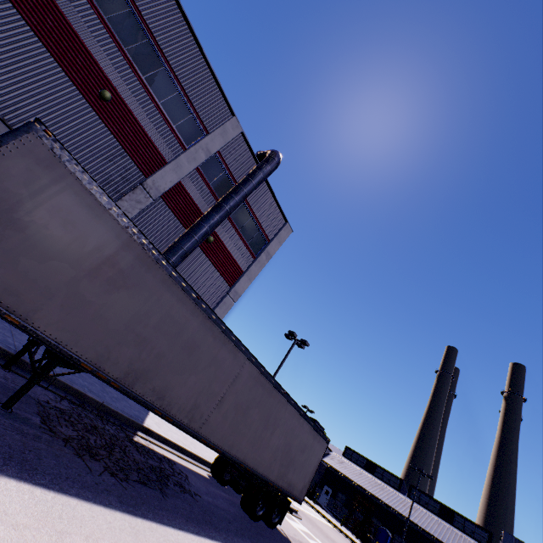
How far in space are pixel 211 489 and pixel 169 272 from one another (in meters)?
8.21

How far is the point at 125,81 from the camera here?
12281 mm

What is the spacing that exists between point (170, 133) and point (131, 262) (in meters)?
10.6

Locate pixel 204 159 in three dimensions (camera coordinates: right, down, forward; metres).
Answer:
(-3.80, -6.28, 15.28)

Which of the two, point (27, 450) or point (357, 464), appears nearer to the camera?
point (27, 450)

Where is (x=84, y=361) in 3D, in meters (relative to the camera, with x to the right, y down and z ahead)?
(-3.90, 1.87, 5.66)

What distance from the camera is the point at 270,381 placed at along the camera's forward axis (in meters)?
9.73

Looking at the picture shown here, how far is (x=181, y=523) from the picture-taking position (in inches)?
228

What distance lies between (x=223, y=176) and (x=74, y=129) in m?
7.59

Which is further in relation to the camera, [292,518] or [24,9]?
[292,518]

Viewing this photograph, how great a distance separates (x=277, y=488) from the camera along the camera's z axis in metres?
10.5

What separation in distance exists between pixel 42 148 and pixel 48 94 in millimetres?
8431

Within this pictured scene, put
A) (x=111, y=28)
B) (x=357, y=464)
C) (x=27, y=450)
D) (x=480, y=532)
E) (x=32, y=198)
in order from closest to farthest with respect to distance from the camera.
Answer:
1. (x=27, y=450)
2. (x=32, y=198)
3. (x=111, y=28)
4. (x=480, y=532)
5. (x=357, y=464)

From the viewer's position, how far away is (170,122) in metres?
13.9

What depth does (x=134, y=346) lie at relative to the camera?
636cm

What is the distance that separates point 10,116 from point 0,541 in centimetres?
1280

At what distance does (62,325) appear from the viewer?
211 inches

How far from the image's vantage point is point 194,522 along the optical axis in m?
6.29

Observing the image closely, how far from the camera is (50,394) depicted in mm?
7199

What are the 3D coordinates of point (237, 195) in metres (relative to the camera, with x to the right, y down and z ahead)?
(-1.92, -4.24, 15.16)

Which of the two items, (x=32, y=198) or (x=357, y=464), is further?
(x=357, y=464)

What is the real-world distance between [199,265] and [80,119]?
8.51 meters

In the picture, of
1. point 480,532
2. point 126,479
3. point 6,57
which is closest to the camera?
point 126,479
